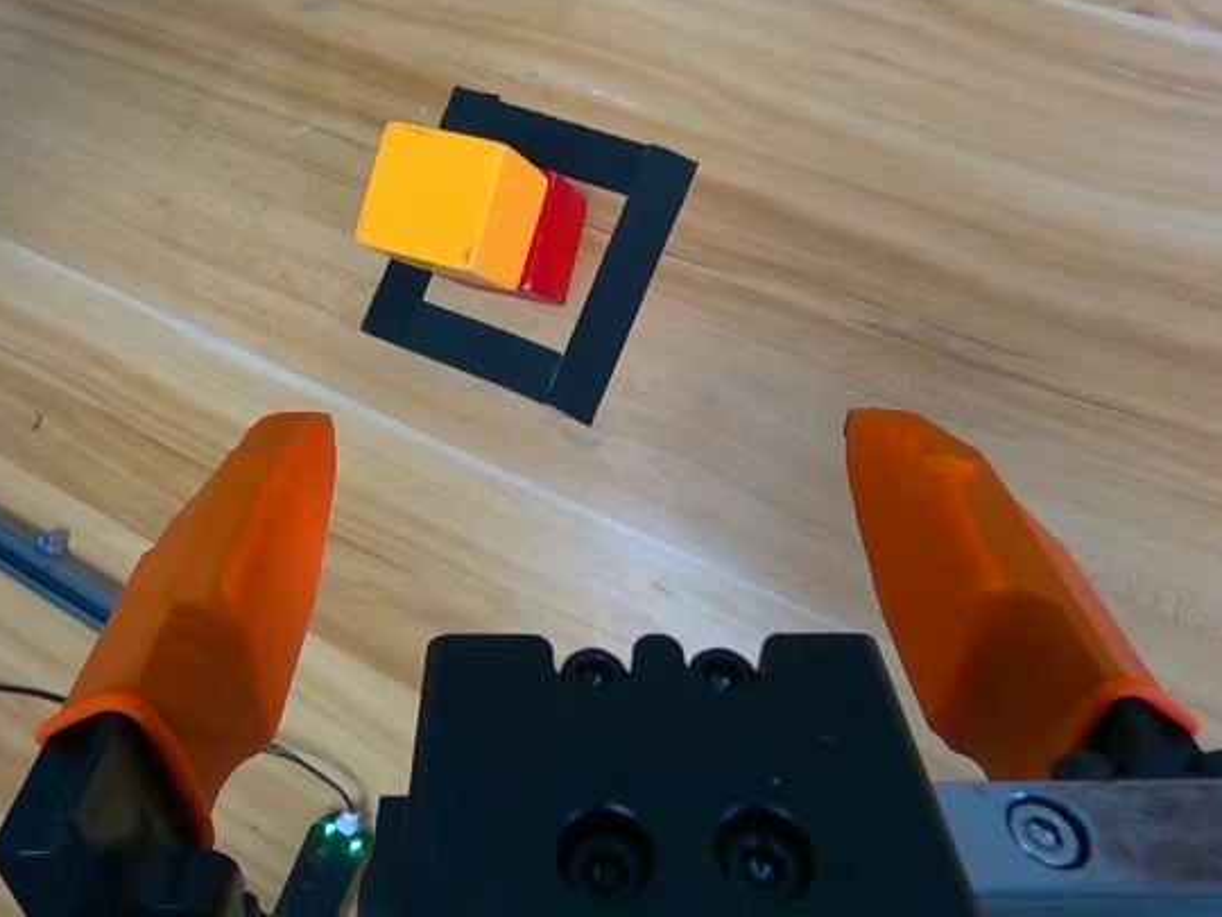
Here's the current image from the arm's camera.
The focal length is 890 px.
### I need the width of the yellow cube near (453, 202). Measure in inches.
2.0 in.

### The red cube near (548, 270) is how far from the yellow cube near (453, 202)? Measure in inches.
2.3 in.

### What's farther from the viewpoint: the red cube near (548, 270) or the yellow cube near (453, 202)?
The red cube.

